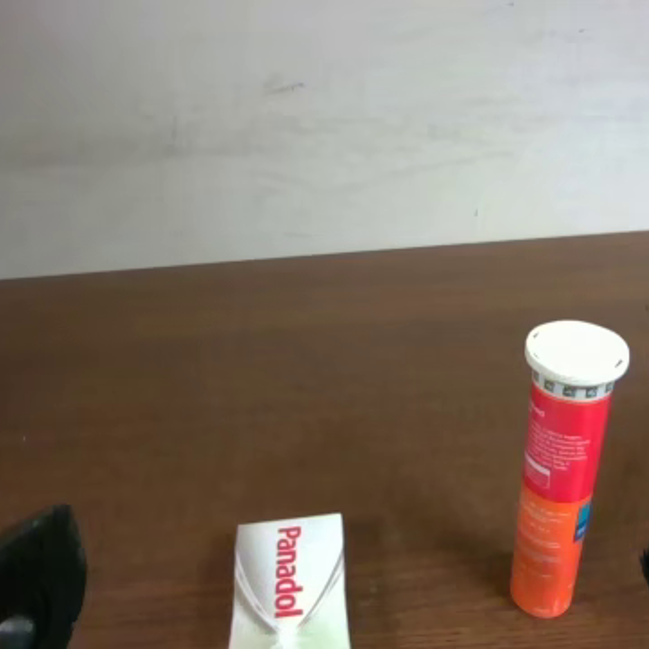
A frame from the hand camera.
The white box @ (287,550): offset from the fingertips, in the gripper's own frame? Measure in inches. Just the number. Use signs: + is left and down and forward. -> [1.4, 5.3, 4.7]
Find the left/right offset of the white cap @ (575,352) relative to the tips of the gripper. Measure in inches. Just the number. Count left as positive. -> -2.8
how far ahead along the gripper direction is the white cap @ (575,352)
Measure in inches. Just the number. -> 4.1
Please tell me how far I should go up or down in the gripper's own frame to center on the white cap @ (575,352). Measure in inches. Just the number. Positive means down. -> 0.9
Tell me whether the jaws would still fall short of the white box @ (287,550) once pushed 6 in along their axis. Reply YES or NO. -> NO
